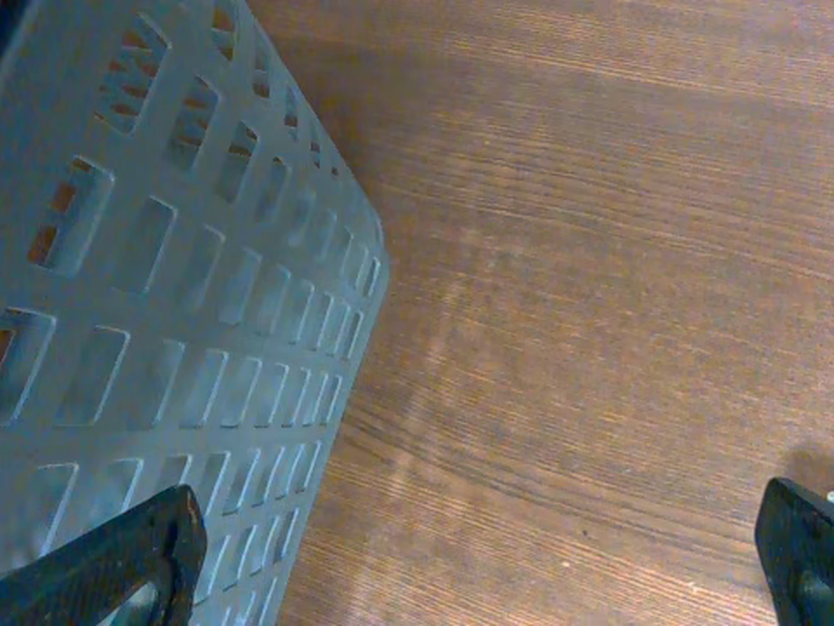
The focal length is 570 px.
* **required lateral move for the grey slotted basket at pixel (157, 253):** left
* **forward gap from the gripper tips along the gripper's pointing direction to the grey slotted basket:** 0.077 meters
